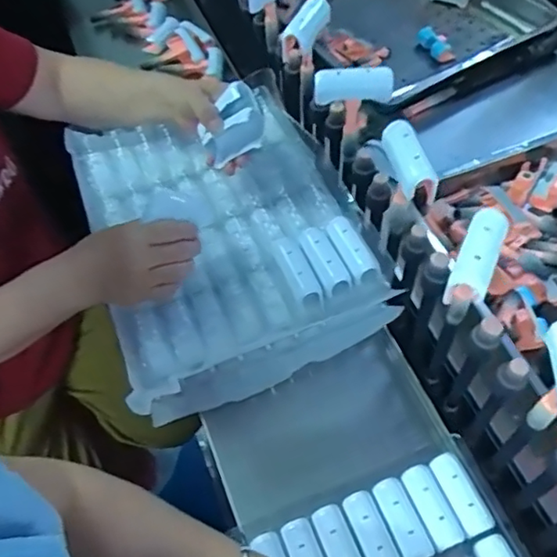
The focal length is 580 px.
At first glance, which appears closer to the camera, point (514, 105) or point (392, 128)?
point (392, 128)

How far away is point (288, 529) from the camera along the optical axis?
540 millimetres

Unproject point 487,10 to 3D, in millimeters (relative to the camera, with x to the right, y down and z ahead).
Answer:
(387, -496, 1067)

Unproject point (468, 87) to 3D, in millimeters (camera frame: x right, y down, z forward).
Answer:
(306, -308, 929)

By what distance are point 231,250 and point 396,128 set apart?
0.701 feet

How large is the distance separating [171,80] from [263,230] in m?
0.215

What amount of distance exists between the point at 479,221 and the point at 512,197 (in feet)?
1.211

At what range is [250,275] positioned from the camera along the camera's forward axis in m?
0.618

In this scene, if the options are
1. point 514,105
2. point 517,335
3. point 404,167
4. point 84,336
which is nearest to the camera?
point 404,167

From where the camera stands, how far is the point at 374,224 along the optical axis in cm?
63.7

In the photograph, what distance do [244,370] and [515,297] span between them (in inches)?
13.00

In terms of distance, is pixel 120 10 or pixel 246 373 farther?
pixel 120 10

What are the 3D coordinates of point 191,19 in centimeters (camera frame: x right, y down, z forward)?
(-15.8, -46.9, 104.3)

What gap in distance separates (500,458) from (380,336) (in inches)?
7.54

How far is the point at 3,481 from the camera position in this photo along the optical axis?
32.0 centimetres

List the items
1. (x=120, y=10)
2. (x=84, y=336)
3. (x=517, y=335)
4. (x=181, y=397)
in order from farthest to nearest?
1. (x=120, y=10)
2. (x=84, y=336)
3. (x=517, y=335)
4. (x=181, y=397)

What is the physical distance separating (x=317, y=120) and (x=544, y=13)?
0.649m

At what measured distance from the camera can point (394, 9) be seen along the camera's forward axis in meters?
1.199

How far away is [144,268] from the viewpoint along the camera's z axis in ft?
1.779

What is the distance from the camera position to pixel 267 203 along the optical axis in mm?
663

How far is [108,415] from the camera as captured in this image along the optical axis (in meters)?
0.893

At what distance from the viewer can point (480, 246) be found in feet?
1.436

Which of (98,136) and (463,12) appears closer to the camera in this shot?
(98,136)
